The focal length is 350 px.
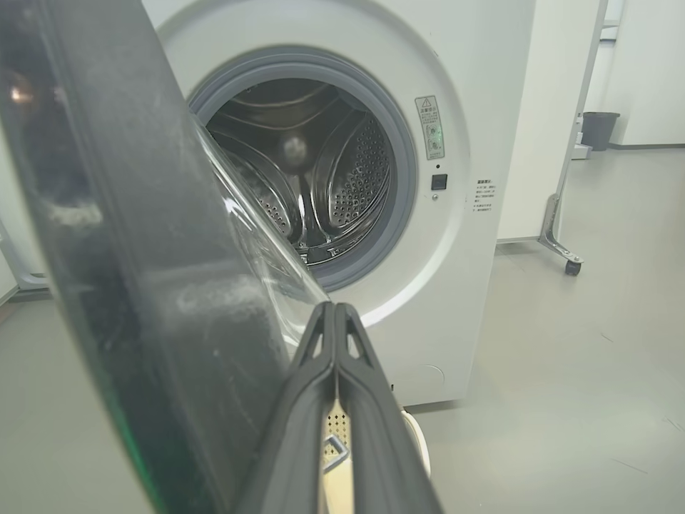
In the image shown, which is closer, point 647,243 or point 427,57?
point 427,57

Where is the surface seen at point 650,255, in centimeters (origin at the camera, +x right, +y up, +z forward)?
(115.9, 0.7, 133.1)

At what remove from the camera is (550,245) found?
1.308 m

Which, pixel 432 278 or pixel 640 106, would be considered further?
pixel 640 106

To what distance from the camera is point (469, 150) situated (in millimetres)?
482

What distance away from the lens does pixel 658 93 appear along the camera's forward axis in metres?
2.811

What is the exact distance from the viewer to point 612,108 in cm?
301.0

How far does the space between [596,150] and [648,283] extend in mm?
2424

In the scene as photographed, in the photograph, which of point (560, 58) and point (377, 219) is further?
point (560, 58)

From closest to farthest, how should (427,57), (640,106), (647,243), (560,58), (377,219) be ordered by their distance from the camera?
(427,57), (377,219), (560,58), (647,243), (640,106)

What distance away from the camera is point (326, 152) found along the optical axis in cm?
77.8

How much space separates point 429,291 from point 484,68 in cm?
31.7

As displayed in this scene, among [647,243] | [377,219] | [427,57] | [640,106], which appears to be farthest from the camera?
[640,106]

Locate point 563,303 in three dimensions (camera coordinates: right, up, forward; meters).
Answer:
(0.661, -0.142, 1.063)

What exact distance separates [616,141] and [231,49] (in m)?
3.662

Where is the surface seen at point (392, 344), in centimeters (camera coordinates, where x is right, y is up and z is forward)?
(8.5, -15.4, 60.8)

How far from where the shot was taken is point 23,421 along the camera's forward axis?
2.279ft

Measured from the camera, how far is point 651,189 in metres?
2.098

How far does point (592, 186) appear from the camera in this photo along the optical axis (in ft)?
7.150

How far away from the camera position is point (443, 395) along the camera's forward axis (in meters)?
0.693

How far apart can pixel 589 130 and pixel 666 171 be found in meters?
0.694

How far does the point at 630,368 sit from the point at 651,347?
128 millimetres

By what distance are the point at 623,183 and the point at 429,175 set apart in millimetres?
2407
